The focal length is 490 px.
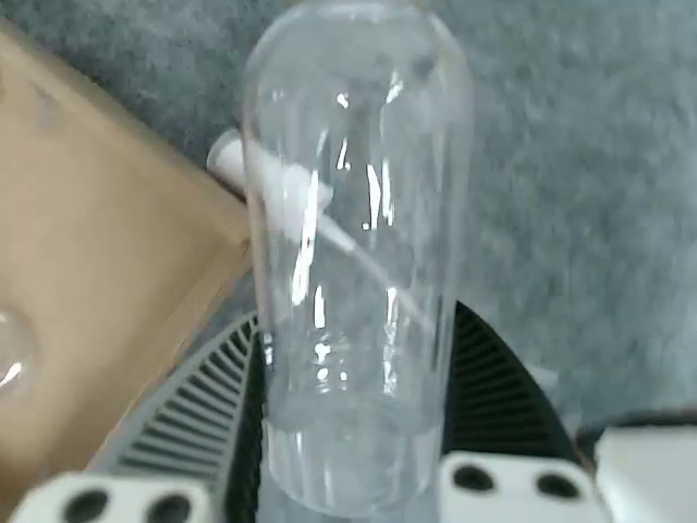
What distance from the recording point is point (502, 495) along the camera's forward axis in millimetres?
81

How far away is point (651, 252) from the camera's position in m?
0.17

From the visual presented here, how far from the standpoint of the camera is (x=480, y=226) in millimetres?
173

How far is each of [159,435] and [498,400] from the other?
0.07 m

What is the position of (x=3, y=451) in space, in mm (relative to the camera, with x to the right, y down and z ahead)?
(-136, 73, 193)

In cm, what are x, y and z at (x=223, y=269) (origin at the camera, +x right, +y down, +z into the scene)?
(-4.4, 0.1, 17.5)

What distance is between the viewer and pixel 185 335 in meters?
0.18

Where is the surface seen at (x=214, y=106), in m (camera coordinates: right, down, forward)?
(-0.047, -0.056, 0.172)

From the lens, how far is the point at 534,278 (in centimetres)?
17.5

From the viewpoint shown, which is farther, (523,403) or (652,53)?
(652,53)

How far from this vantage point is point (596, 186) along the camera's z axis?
0.17m

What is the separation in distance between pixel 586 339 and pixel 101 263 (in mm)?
179

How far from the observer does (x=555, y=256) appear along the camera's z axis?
17.4cm

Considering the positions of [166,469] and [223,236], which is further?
[223,236]

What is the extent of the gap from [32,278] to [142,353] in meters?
0.05

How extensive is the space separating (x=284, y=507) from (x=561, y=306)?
0.13m

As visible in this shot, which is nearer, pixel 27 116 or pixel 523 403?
pixel 523 403

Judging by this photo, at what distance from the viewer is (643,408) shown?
0.603 ft

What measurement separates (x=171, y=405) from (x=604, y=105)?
162 millimetres

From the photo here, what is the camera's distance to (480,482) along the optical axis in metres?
0.09

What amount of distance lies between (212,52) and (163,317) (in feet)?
0.31
